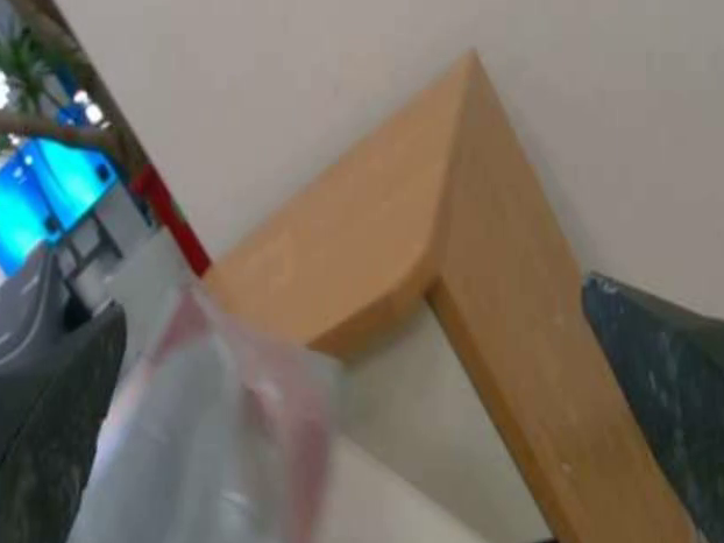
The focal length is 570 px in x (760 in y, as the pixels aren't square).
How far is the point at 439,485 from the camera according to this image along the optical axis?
39.4cm

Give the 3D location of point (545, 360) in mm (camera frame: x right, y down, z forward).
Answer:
(133, 48, 429)

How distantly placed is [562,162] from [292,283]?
0.360 metres

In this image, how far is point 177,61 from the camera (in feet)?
2.287

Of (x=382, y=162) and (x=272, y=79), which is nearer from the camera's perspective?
(x=382, y=162)

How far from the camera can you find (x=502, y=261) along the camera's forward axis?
41.9cm

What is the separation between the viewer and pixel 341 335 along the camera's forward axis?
0.348 meters

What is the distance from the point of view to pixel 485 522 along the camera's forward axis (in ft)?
1.305

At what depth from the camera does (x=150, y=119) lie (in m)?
0.737

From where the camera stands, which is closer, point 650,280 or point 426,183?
point 426,183

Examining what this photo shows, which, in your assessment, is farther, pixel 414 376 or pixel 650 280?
pixel 650 280

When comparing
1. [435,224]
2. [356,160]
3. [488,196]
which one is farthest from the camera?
[356,160]

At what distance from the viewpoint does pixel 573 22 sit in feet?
1.965

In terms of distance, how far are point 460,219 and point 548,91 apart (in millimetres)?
316

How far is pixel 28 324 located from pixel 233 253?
560.8cm

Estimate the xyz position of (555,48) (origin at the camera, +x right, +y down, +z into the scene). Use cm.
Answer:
(20.3, -17.7, 61.2)

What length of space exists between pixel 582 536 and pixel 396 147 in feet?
0.907

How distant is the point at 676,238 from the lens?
26.38 inches

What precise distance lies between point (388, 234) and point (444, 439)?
10.6cm

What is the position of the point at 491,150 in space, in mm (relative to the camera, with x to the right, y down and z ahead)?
(112, -79, 503)

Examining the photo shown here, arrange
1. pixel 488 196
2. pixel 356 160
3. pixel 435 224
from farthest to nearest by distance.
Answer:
pixel 356 160, pixel 488 196, pixel 435 224

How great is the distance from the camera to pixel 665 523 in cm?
57.1

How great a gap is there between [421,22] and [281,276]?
0.924 feet
